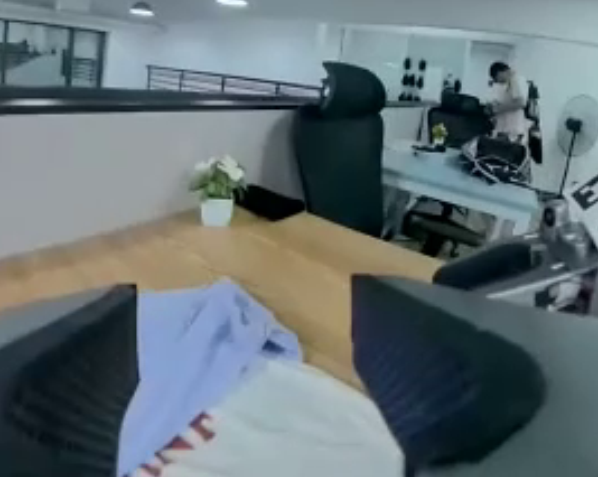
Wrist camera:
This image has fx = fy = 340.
### Need depth of pixel [193, 135] from the camera. Report lengths in inches. Number only.
26.9

### Quick one: pixel [310, 307] nearer the lens than pixel [505, 211]?
yes

### Please identify which of pixel [267, 119] and pixel [133, 213] is nearest the camera.
pixel [133, 213]

### Which of pixel [180, 321] or pixel [180, 379] is the shorter distance from the camera?
pixel [180, 379]

### Can you measure pixel [267, 119] to pixel [505, 211]? Report lengths in inches. Number only.
39.5

